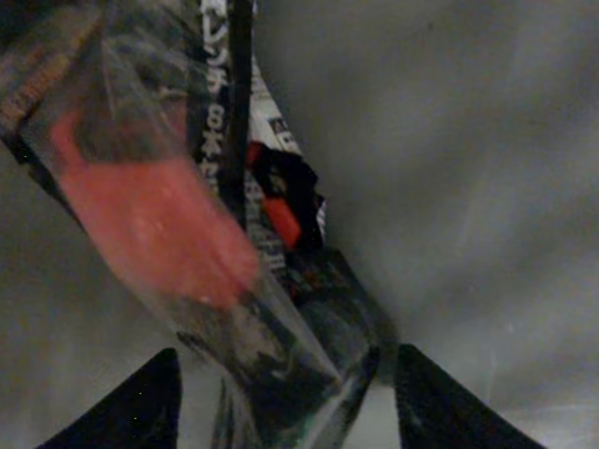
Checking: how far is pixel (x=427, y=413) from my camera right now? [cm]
7.5cm
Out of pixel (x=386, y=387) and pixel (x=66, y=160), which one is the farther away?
Pixel (x=386, y=387)
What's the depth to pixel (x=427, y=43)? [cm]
9.1cm
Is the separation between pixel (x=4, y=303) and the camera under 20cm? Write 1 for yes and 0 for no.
1
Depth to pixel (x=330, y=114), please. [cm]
9.8cm
